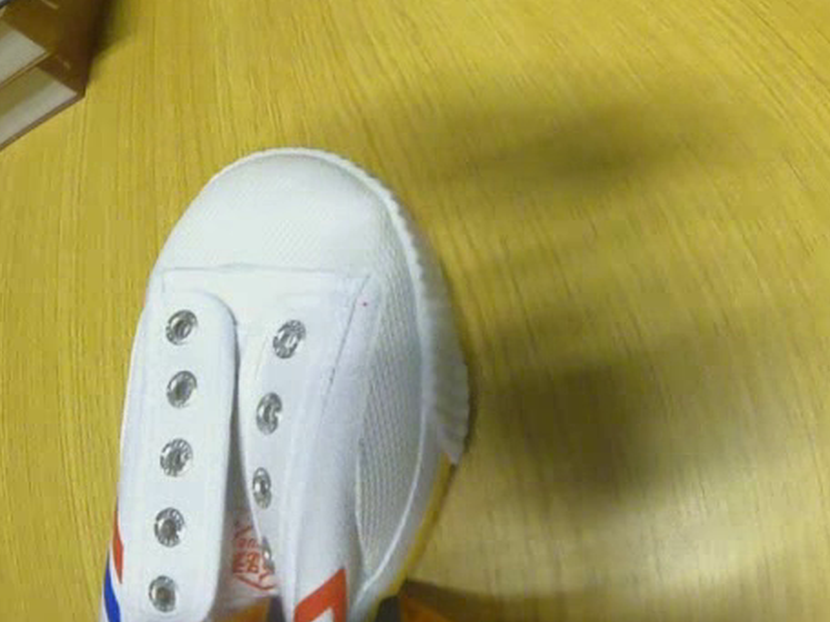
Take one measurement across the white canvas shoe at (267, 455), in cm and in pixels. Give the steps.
Actual span: about 8.2 cm
Endpoints: (121, 432), (443, 483)
Span in the image = sqrt((443 - 121)^2 + (483 - 432)^2) = 326 px
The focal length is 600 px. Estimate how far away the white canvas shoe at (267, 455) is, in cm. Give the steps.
Depth = focal length * actual span / span in the image = 600 * 8.2 / 326 = 15.1 cm
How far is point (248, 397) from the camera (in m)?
0.141
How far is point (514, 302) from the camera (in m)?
0.169
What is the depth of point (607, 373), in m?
0.154
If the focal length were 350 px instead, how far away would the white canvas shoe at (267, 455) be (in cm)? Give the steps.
Depth = focal length * actual span / span in the image = 350 * 8.2 / 326 = 8.8 cm
